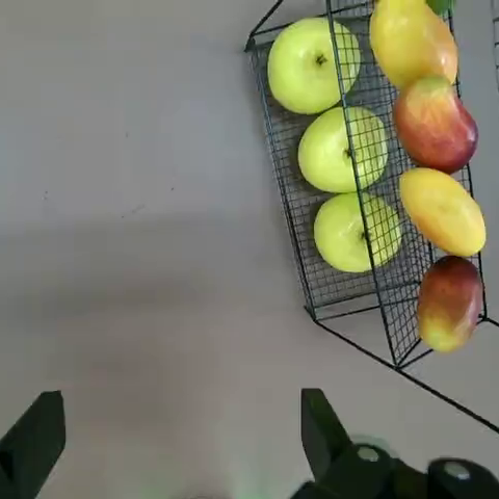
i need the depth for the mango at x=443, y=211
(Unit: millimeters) Estimated at 386 millimeters.
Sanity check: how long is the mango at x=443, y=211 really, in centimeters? Around 11.2 centimeters long.
